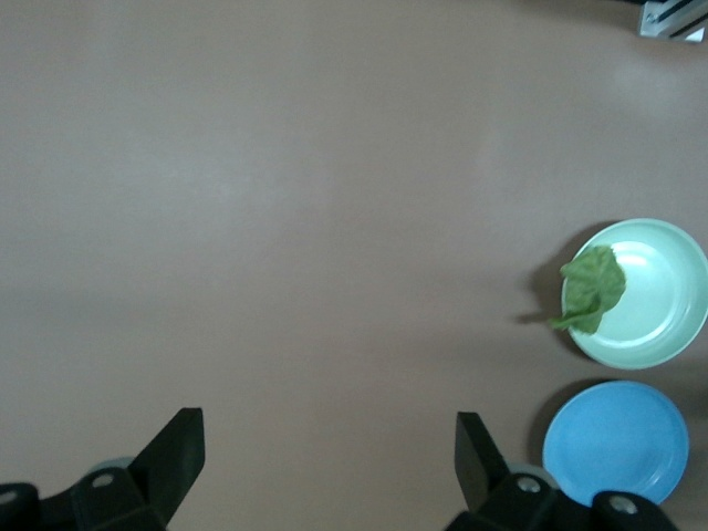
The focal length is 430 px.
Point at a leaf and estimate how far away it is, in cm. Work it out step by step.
Pixel: (595, 282)
Edge pixels: (581, 332), (600, 245)
Apparent size = √((600 − 581)² + (332 − 245)²) = 89 px
Actual size ≈ 11.5 cm
Depth = focal length × actual size / apparent size = 430 × 11.5 / 89 = 55.6 cm
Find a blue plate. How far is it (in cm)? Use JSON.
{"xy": [617, 437], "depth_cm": 59.5}
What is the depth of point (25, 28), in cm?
53.9
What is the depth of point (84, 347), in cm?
58.1
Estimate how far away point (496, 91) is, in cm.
55.1
